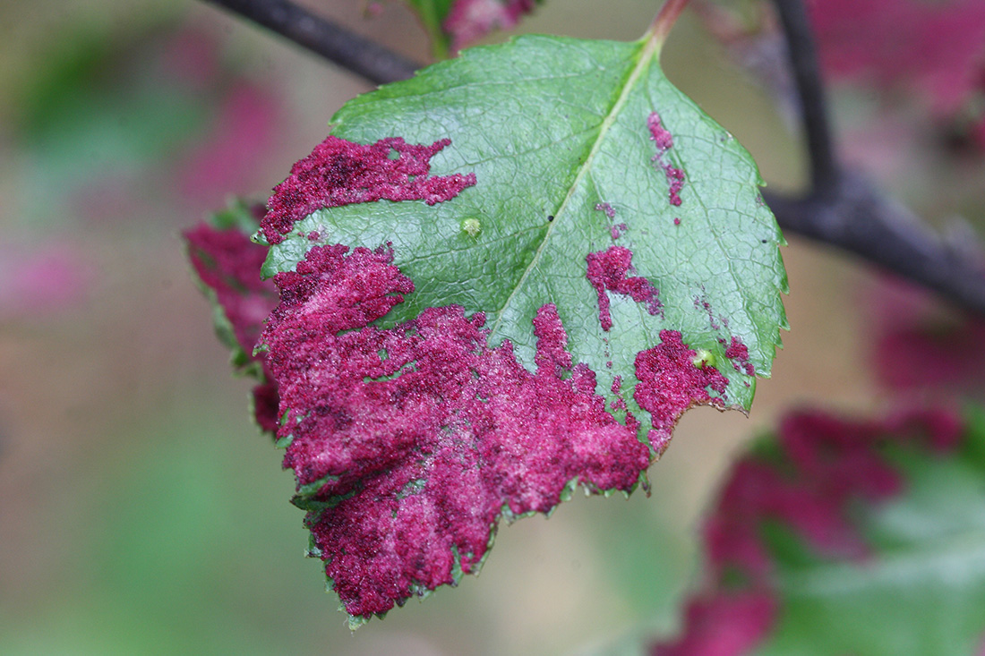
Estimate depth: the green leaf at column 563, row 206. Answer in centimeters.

It's about 7.5 cm away.

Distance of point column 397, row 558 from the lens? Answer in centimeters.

Approximately 7.0 cm.

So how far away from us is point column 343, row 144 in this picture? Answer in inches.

It's roughly 3.0 in from the lens.

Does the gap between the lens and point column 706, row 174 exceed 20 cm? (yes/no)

no

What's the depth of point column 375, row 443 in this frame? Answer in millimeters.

It's about 69 mm away.

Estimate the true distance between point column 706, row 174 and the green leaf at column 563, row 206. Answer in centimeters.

~1.1 cm

